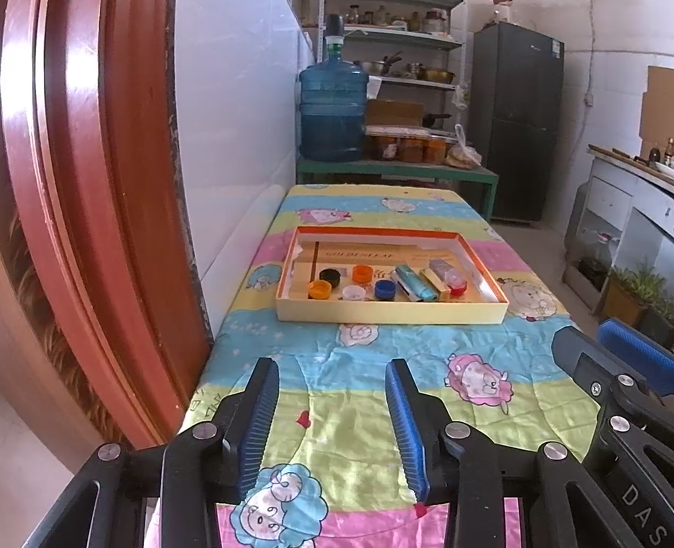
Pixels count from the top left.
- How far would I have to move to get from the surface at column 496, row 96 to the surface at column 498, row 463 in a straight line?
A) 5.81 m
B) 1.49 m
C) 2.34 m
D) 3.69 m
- C
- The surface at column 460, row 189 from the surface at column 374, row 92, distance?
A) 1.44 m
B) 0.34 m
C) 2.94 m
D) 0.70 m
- A
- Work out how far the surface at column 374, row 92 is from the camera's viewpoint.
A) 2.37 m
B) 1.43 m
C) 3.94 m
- B
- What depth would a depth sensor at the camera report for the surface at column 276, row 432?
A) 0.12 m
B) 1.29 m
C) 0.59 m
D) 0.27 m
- D
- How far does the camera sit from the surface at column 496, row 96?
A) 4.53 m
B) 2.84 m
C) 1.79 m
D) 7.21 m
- C
